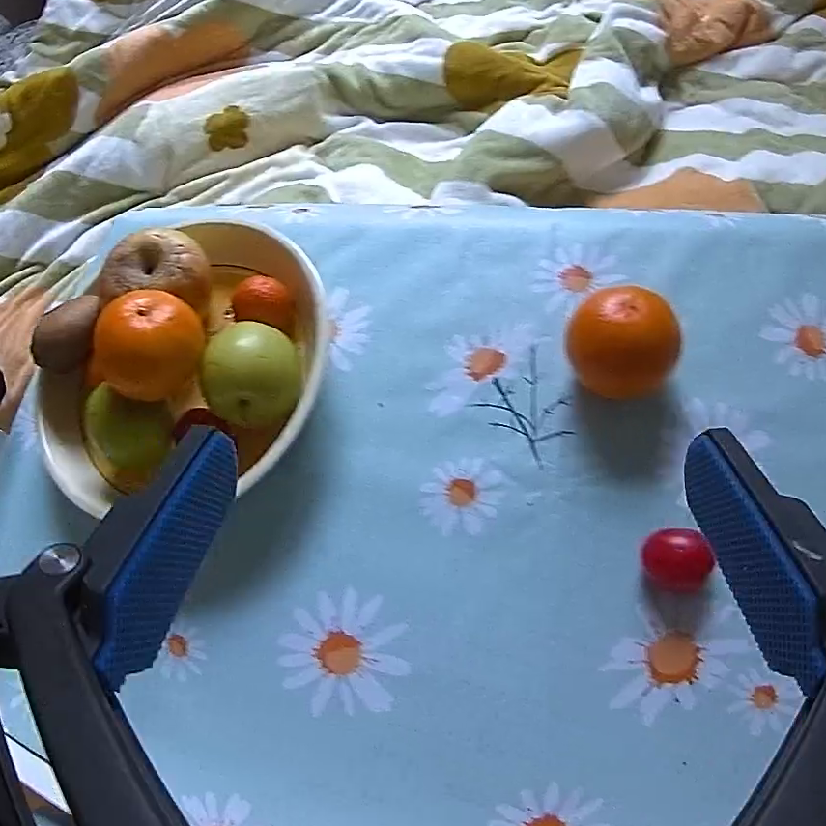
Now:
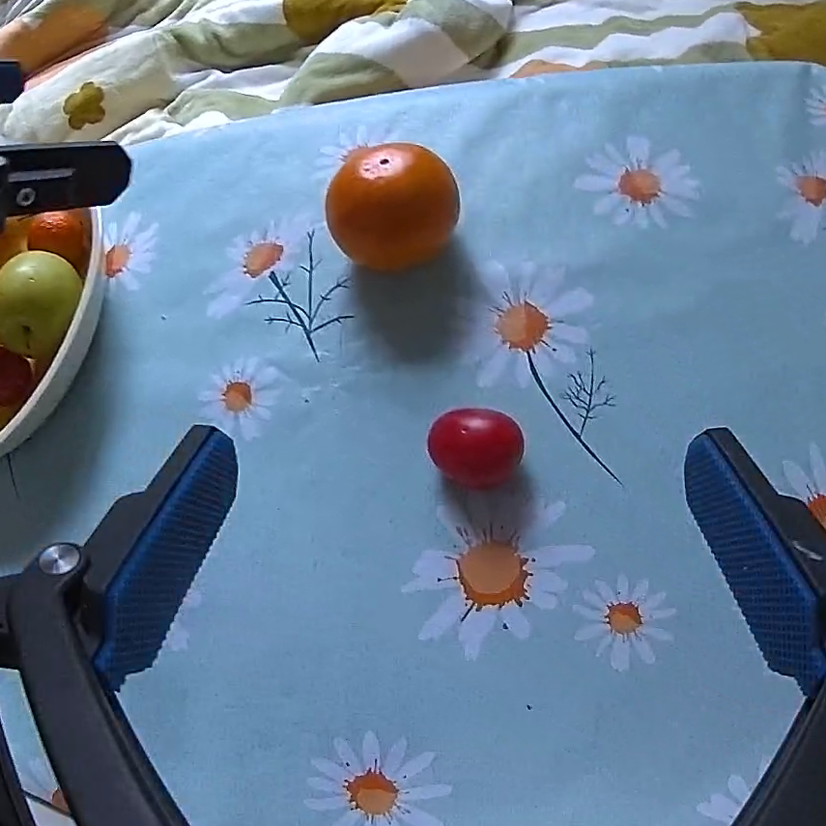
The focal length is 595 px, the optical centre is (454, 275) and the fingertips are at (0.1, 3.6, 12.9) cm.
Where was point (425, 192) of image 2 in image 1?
[661, 342]
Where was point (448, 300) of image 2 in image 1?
[657, 430]
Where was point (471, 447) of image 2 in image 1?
[678, 563]
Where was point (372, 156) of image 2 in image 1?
[614, 296]
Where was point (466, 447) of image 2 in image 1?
[674, 563]
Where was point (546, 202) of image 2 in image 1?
[738, 348]
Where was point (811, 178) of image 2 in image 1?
out of view
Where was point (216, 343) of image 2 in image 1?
[439, 440]
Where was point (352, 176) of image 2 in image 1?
[597, 314]
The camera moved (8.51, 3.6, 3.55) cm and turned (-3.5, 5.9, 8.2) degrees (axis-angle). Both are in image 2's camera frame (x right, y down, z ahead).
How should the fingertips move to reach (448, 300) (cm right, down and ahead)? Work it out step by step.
Match in image 1: (657, 430)
Lens distortion: too large to triangulate
Depth ≈ 26.3 cm
Right of the camera = (x − centre x) × depth / focal length = (448 − 454) × 26.3 / 595 = -0.3 cm
Down from the camera = (y − centre y) × depth / focal length = (300 − 275) × 26.3 / 595 = 1.1 cm
Offset = (right, down, depth) − fingertips = (-0.3, 1.1, 26.3) − (0.1, 3.6, 12.9) = (-0.4, -2.5, 13.4) cm
Between the fingers? no
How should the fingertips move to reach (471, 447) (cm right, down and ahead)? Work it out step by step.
Match in image 1: (678, 563)
Lens distortion: too large to triangulate
Depth ≈ 20.3 cm
Right of the camera ≈ 0.6 cm
Down from the camera ≈ 6.1 cm
Offset = (right, down, depth) − fingertips = (0.6, 6.1, 20.3) − (0.1, 3.6, 12.9) = (0.5, 2.5, 7.4) cm
Between the fingers? no
